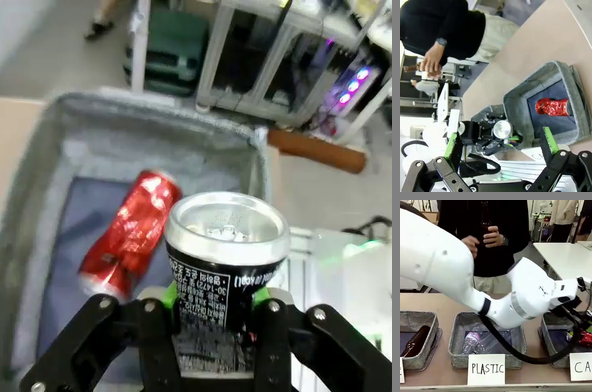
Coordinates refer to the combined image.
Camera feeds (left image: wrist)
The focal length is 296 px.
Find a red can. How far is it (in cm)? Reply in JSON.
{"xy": [128, 237], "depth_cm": 25.8}
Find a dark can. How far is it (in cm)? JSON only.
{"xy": [225, 261], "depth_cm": 9.3}
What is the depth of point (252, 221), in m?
0.12
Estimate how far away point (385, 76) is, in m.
1.27
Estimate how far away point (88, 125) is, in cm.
28.8
